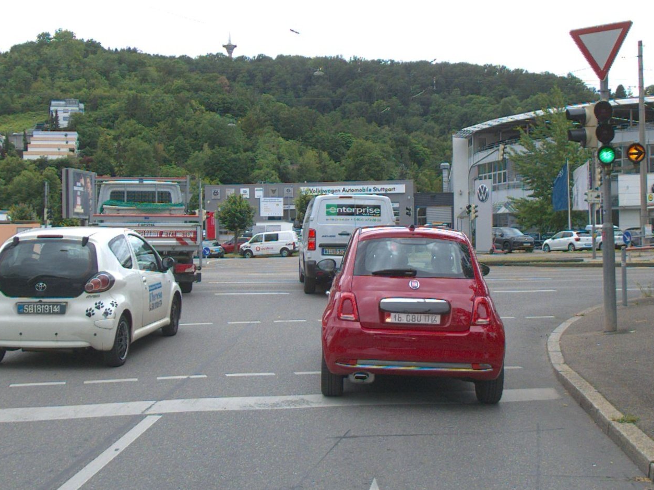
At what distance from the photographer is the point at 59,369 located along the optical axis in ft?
29.4

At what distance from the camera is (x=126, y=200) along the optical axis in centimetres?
1806

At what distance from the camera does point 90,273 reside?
8.39m

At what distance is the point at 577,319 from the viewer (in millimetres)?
13657

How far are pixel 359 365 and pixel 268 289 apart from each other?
11906mm

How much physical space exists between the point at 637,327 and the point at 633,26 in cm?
391

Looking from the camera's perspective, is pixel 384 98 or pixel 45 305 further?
pixel 384 98

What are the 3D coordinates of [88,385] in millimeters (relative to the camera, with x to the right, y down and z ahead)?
(-2280, 1279, 8030)

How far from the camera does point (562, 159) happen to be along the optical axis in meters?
76.9

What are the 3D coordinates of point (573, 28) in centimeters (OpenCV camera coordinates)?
(342, -286, 1170)

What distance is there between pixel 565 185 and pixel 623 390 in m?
67.9

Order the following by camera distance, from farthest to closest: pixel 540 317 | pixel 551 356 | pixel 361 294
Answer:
pixel 540 317 > pixel 551 356 > pixel 361 294

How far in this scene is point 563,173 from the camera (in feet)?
238

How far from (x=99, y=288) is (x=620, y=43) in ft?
24.7

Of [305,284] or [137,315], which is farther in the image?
[305,284]

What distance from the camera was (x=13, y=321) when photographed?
27.6 feet

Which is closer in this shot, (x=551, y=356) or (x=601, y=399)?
(x=601, y=399)

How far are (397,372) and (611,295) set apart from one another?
1226 centimetres

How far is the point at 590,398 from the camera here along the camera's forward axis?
293 inches

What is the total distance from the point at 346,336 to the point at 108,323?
275 cm

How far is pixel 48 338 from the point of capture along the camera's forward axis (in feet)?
27.5

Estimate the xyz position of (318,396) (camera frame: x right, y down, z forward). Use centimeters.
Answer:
(-8, 128, 751)

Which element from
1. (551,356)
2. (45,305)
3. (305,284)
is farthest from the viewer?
(305,284)
